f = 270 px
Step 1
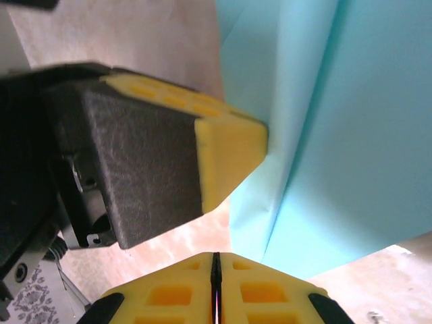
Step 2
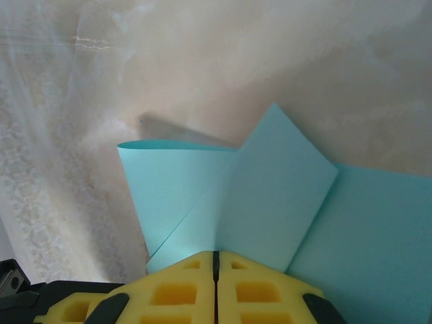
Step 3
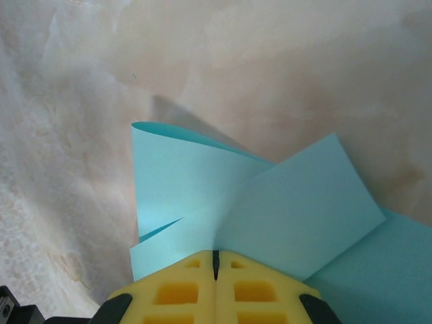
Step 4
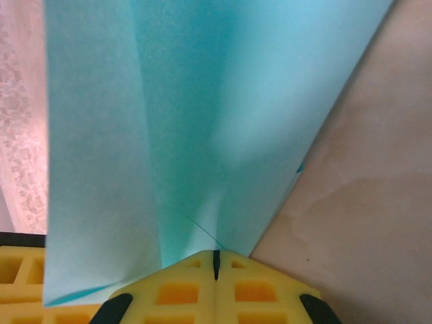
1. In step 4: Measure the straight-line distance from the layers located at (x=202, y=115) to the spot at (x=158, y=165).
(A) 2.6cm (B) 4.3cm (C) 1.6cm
A
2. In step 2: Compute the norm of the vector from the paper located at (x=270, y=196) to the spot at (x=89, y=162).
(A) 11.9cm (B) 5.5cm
A
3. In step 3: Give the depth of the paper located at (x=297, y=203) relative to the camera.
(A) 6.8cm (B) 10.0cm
A
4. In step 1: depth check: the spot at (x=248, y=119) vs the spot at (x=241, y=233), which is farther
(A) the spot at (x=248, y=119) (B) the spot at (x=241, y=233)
B
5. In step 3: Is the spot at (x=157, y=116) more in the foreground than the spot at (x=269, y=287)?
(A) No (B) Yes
A
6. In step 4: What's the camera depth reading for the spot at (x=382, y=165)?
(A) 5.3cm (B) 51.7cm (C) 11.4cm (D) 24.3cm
A
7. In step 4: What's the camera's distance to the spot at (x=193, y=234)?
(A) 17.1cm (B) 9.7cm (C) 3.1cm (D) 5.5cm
B
